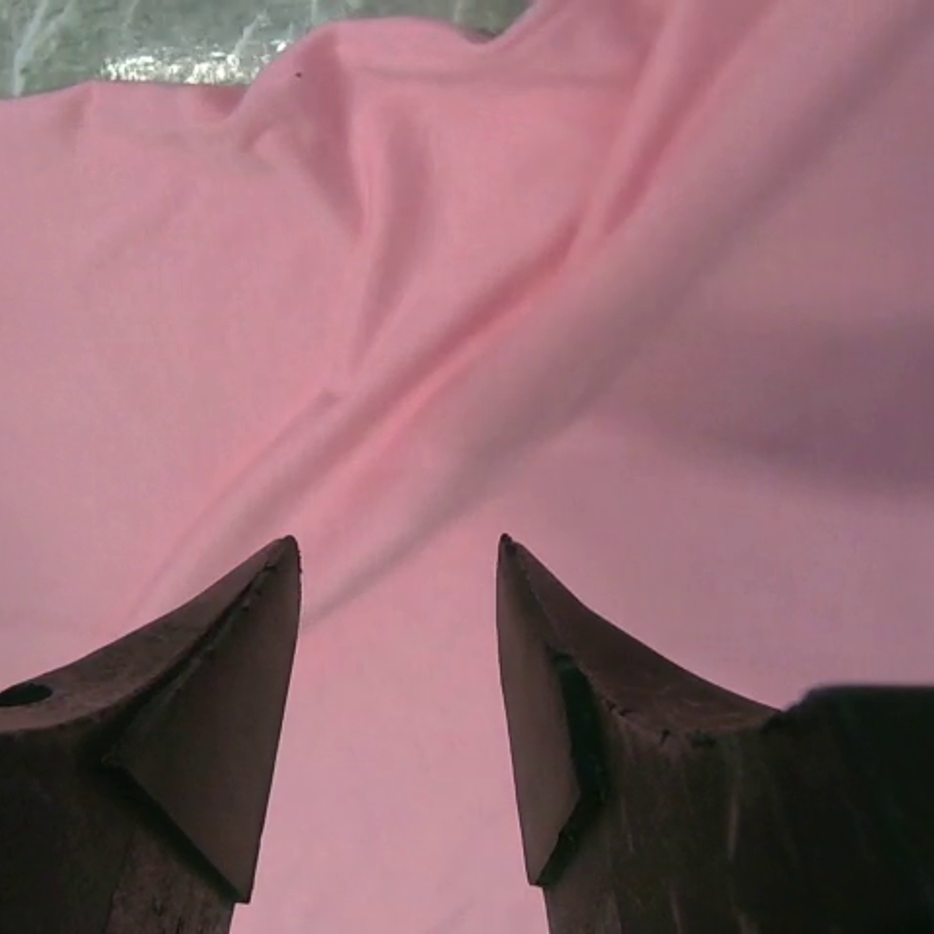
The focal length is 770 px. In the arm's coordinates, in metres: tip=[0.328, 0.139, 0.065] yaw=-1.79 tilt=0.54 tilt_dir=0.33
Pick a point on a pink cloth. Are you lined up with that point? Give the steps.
Pink cloth: at (637, 287)
Spot straight below the gripper: (469, 449)
Offset right in the image: about 0.037 m
Offset up in the image: about 0.044 m
Image right, in the arm's axes = (cos(yaw), sin(yaw)) = (cos(-1.79), sin(-1.79)) = (-0.217, -0.976)
Image up, in the arm's axes = (-sin(yaw), cos(yaw)) = (0.976, -0.217)
Move = offset right * image right + offset up * image up = 0.037 * (-0.217, -0.976) + 0.044 * (0.976, -0.217) = (0.035, -0.046) m
Target = tip + move = (0.328, 0.139) + (0.035, -0.046) = (0.363, 0.093) m
Distance to move = sqrt(0.035^2 + (-0.046)^2) = 0.058 m
Lined up (within 0.02 m)? 0.058 >= 0.02, so no
